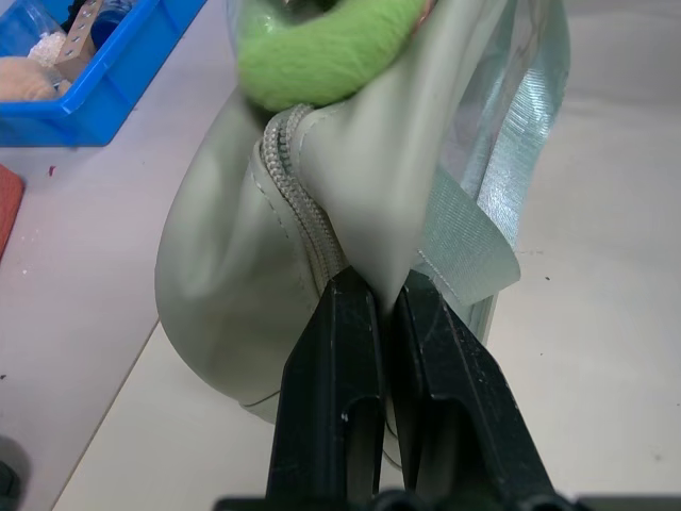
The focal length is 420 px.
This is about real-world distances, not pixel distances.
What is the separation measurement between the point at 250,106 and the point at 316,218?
1.41 inches

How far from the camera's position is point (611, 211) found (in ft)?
0.78

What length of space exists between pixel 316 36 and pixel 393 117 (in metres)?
0.03

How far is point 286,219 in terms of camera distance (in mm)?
93

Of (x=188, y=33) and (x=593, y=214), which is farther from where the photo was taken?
(x=188, y=33)

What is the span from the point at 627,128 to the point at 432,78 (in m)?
0.25

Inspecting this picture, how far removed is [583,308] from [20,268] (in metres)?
0.44

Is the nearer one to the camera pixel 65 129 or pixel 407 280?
pixel 407 280

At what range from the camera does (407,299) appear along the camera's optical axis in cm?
7.4

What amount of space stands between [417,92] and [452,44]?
0.056 feet

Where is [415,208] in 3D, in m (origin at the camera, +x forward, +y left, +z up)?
(0.074, -0.013, 0.009)

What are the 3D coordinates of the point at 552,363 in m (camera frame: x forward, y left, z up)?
(0.208, -0.107, -0.054)

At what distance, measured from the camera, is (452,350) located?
0.07 metres

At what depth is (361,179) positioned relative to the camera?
0.08m

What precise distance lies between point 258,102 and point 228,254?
0.119 ft

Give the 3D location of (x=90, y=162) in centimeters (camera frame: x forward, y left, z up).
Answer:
(41.9, 25.1, 9.5)

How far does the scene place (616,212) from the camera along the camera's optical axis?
23.6cm

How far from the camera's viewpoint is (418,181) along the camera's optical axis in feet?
0.25

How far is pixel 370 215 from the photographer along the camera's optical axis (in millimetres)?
75

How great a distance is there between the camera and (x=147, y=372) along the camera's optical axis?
10.79 inches

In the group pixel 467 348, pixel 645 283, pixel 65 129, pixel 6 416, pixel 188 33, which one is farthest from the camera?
pixel 188 33

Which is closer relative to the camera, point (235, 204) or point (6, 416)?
point (235, 204)

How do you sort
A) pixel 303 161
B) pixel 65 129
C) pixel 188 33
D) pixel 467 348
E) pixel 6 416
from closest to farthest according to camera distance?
1. pixel 467 348
2. pixel 303 161
3. pixel 6 416
4. pixel 65 129
5. pixel 188 33
